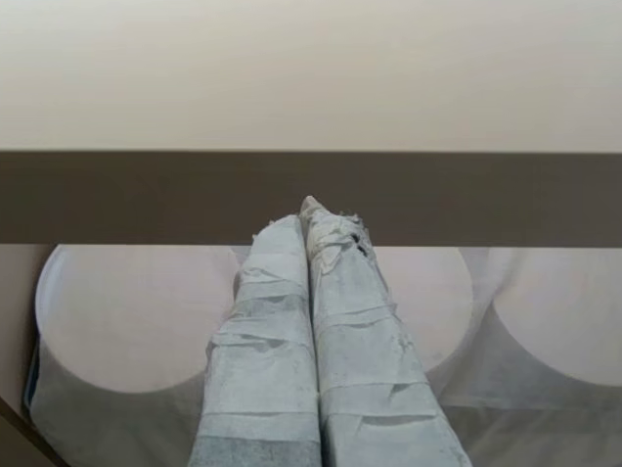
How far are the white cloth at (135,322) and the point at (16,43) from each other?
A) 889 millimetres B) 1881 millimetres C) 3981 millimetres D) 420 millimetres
D
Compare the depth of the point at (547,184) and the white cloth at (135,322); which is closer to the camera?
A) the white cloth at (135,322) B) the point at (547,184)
B
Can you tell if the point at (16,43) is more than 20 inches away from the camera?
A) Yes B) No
B
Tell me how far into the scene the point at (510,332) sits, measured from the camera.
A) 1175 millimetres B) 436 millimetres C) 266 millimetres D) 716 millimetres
D
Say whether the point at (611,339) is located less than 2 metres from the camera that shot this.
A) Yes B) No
A
